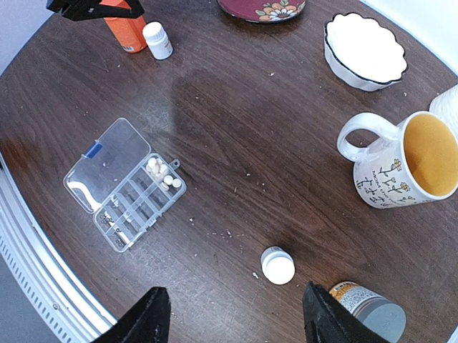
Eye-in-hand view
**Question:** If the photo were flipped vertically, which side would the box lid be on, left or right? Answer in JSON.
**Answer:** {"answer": "left"}

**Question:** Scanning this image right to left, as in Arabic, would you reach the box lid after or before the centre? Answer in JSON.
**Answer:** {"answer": "after"}

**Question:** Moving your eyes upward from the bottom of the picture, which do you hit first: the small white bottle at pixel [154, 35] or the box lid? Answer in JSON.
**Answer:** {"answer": "the box lid"}

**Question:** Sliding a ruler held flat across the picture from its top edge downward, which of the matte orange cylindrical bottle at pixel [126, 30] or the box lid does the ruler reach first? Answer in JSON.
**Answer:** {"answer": "the matte orange cylindrical bottle"}

